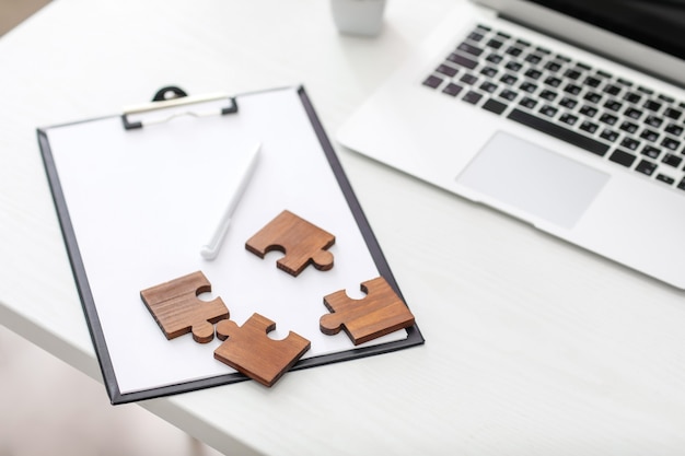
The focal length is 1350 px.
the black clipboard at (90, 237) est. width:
0.23 m.
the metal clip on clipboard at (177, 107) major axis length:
0.09 m.
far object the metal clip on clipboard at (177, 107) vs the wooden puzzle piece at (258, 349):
The metal clip on clipboard.
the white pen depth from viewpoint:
1.04 m.
